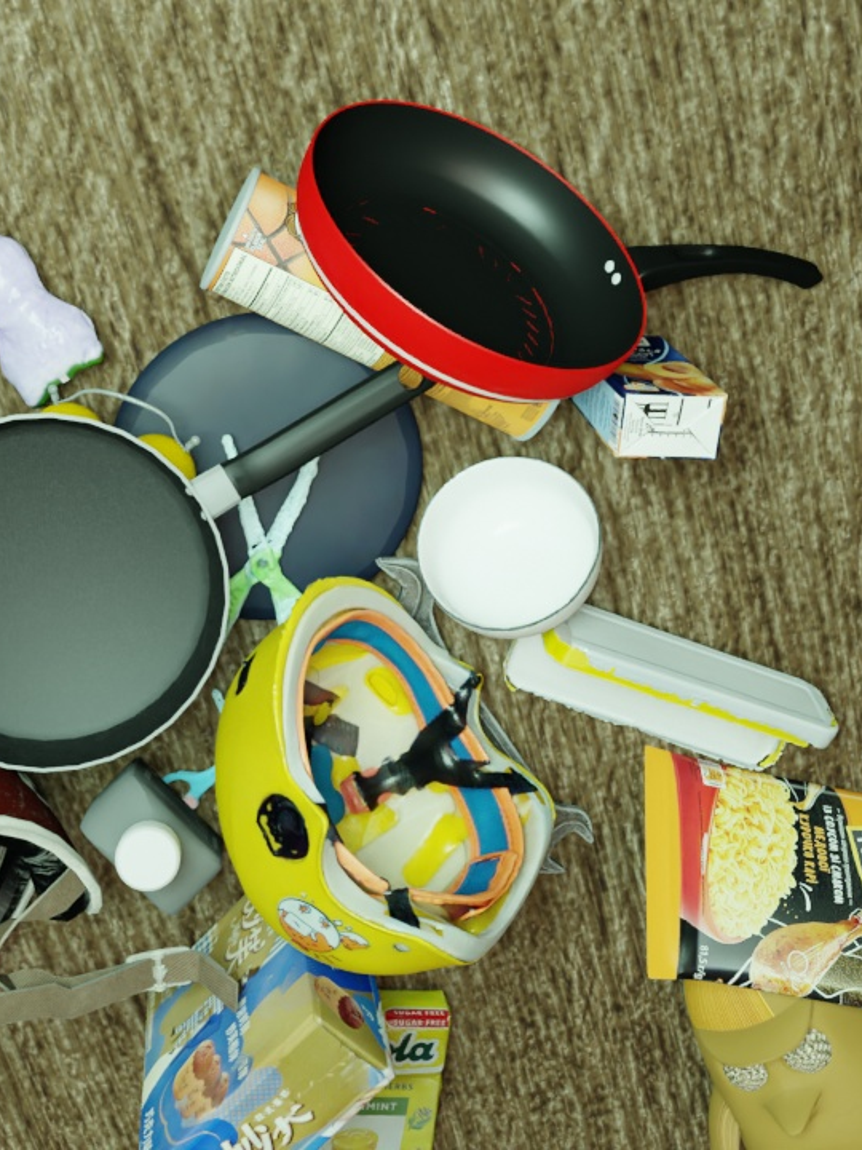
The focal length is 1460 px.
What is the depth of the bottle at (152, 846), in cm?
89.5
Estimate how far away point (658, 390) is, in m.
0.848
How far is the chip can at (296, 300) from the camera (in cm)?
86.8
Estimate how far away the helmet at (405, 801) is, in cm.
89.1
